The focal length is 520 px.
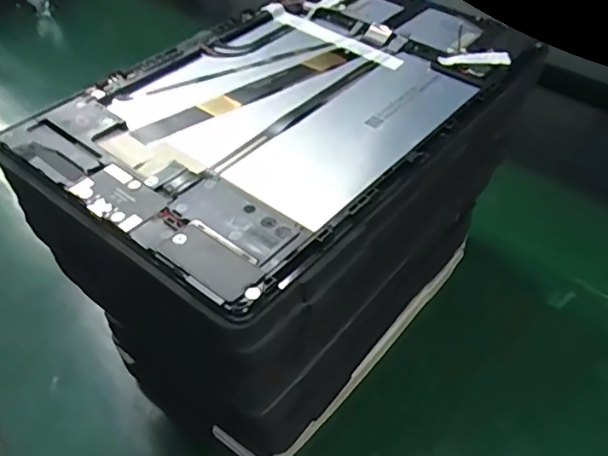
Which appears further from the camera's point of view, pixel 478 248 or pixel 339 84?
pixel 478 248

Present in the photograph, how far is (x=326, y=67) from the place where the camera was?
27.1 cm

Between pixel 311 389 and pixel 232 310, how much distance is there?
144 mm

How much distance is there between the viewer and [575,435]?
30.2cm

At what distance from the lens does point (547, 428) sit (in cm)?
30.6

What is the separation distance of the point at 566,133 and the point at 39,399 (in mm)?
570

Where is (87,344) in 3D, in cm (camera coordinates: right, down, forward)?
(-15.6, 8.5, 37.6)

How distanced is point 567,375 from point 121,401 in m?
0.299

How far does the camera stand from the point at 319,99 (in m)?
0.253

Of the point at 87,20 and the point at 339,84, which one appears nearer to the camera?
the point at 339,84

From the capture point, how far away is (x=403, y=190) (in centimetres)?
21.0

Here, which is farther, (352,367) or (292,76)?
(352,367)

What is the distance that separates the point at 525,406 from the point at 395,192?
20.1 centimetres

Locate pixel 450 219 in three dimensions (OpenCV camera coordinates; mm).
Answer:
(89, -5, 309)

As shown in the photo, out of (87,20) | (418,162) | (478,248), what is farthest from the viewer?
(87,20)

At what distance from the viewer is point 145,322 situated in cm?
34.7

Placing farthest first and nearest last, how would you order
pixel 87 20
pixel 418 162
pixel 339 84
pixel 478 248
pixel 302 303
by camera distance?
pixel 87 20 → pixel 478 248 → pixel 339 84 → pixel 418 162 → pixel 302 303

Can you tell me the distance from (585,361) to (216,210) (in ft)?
0.927

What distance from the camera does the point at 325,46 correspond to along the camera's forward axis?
28.6 centimetres

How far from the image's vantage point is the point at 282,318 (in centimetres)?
17.6

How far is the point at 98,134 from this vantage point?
227 mm

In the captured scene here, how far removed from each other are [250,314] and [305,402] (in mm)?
142

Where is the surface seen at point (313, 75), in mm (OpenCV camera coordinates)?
(5, -76, 267)
